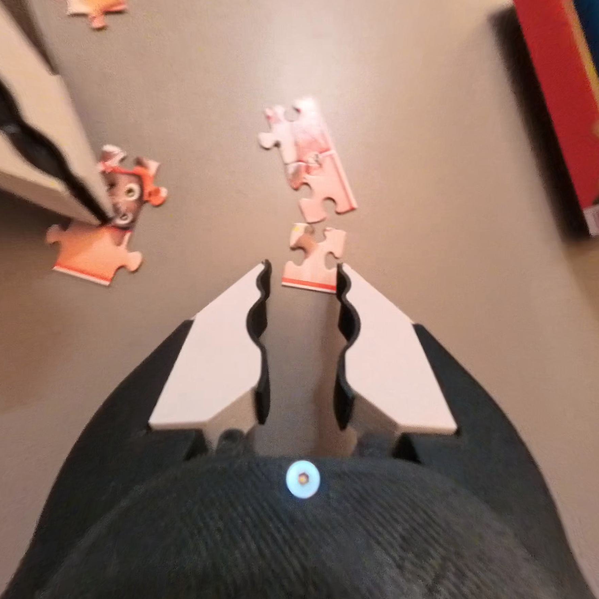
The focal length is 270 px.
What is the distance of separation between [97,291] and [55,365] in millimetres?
45

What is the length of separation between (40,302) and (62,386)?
0.158ft

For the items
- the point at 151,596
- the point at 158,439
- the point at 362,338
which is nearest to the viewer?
the point at 151,596

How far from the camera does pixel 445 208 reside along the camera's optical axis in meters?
0.17

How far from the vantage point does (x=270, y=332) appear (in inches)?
6.41

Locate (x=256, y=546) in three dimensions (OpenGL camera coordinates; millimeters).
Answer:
(-6, -38, -44)

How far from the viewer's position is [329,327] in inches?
6.48

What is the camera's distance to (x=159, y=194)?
0.537 ft

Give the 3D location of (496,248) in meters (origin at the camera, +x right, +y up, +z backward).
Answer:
(0.128, 0.034, -0.173)

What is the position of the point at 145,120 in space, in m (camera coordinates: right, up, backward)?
(-0.094, 0.110, -0.166)

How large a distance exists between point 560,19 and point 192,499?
0.918 feet

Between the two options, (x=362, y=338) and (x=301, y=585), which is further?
(x=362, y=338)

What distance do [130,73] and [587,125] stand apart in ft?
0.90

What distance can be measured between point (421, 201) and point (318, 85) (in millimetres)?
101

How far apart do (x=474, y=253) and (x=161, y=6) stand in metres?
0.26

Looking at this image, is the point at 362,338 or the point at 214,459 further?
the point at 362,338

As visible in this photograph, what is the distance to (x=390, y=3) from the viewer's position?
0.18 meters

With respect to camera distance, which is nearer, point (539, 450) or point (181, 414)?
point (181, 414)

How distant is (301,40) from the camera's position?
175 millimetres

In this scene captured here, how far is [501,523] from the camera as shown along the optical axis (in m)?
0.04

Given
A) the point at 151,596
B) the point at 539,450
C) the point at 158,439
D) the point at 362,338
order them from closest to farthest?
the point at 151,596
the point at 158,439
the point at 362,338
the point at 539,450

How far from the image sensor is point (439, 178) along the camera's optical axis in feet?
0.57

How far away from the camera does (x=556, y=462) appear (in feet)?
0.54
